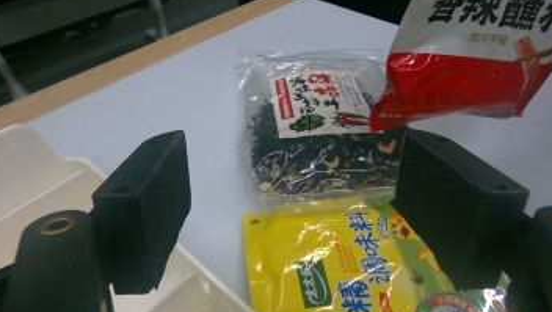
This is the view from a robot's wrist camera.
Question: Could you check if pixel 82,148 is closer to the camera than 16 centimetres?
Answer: No

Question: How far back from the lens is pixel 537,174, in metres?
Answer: About 0.323 metres

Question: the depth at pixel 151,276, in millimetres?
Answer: About 78 millimetres

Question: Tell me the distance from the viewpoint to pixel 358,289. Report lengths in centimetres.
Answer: About 22.6 centimetres

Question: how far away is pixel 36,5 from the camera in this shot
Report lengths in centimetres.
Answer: About 146.1 centimetres

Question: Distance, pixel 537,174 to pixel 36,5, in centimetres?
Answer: About 183.3 centimetres

